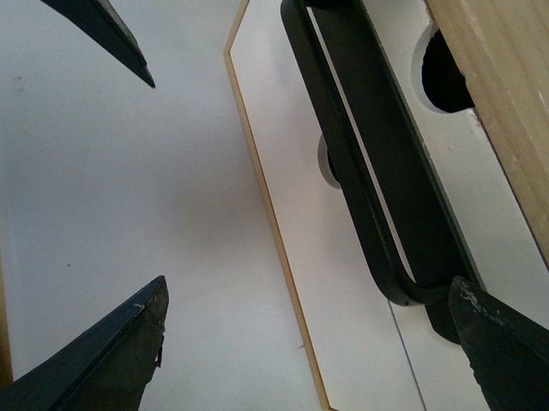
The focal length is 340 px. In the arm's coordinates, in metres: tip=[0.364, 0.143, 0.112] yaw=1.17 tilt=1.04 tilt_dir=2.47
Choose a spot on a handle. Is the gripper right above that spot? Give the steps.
Handle: pixel (360, 163)
Spot straight below the gripper: (180, 336)
Gap right in the image ≈ 0.033 m
Gap up in the image ≈ 0.056 m
Image right, in the arm's axes = (cos(yaw), sin(yaw)) = (cos(1.17), sin(1.17)) = (0.390, 0.921)
Image up, in the arm's axes = (-sin(yaw), cos(yaw)) = (-0.921, 0.390)
Move = gap right × image right + gap up × image up = 0.033 × (0.390, 0.921) + 0.056 × (-0.921, 0.390) = (-0.039, 0.052) m
Target = tip + move = (0.364, 0.143) + (-0.039, 0.052) = (0.325, 0.195) m
Length of the move = √((-0.039)² + 0.052²) = 0.065 m
Lined up (within 0.02 m)? 0.065 ≥ 0.02, so no
